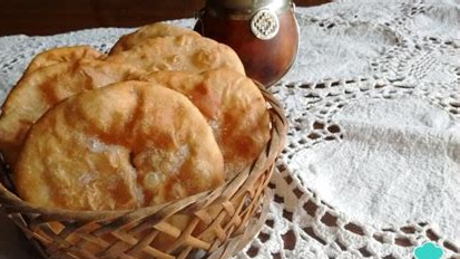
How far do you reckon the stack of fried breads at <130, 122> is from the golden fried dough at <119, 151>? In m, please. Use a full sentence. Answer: Measured point to point, the stack of fried breads at <130, 122> and the golden fried dough at <119, 151> are 0.020 m apart.
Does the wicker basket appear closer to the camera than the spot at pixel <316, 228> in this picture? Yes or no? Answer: yes
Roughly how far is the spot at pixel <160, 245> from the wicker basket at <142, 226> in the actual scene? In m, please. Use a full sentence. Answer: A string stretched from the spot at pixel <160, 245> to the wicker basket at <142, 226> would measure 0.043 m.
